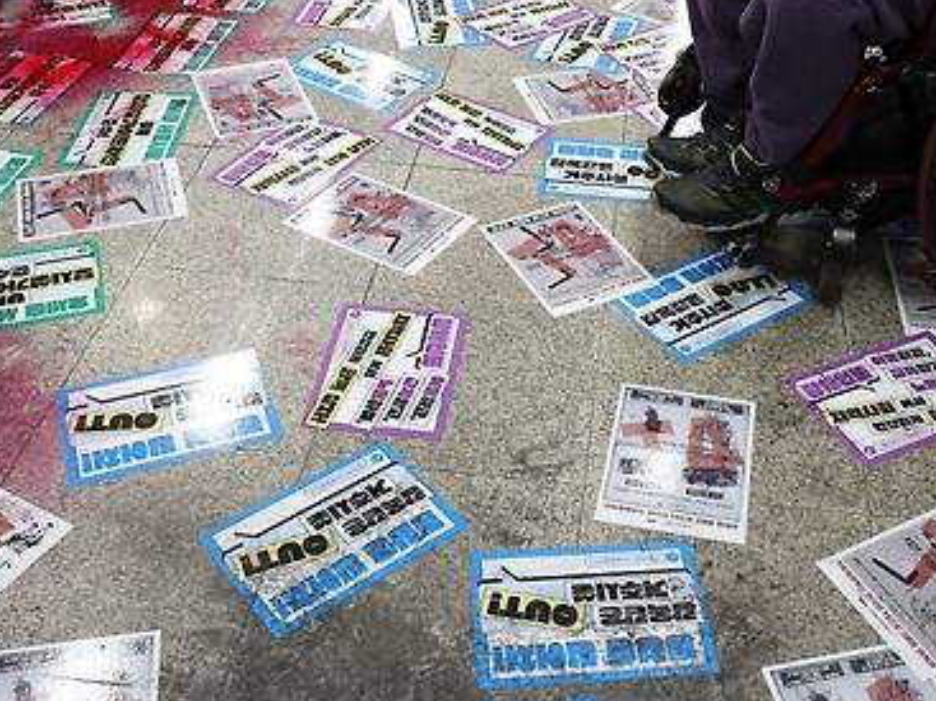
* **the black shoe at (723, 195) depth from viewpoint:** 1.93 m.
* **estimated depth of pixel (243, 52):** 2.58 m.
* **point-to-point distance pixel (335, 539)–the black shoe at (723, 195):** 0.79 m.
* **closest to lens, pixel (335, 539) or pixel (689, 314):** Pixel (335, 539).
* **camera depth of pixel (26, 564):** 1.63 m.
* **pixel (26, 564) distance from pixel (243, 52):** 1.32 m.
